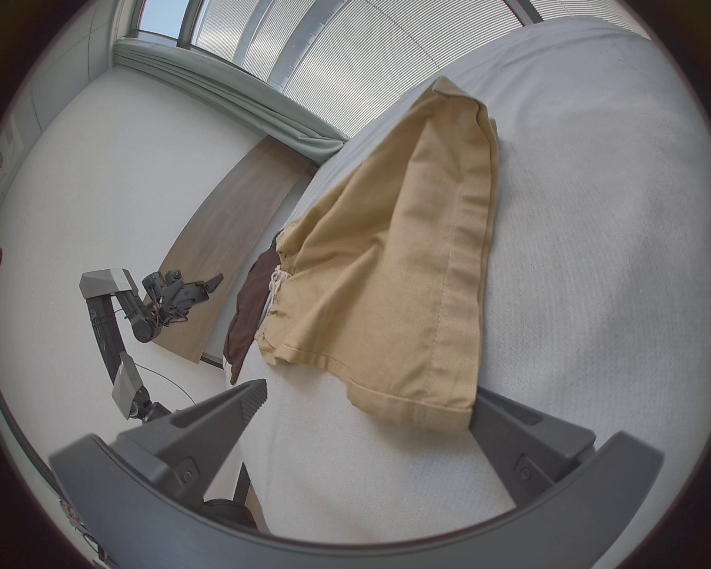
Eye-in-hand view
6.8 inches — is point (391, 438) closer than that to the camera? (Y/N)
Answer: Y
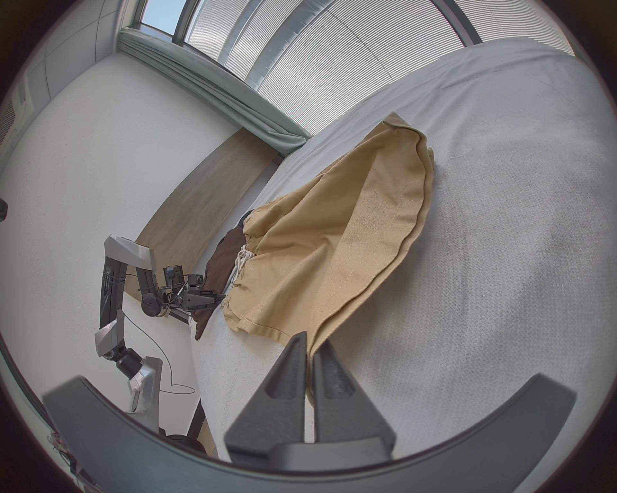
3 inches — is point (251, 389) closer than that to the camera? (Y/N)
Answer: N
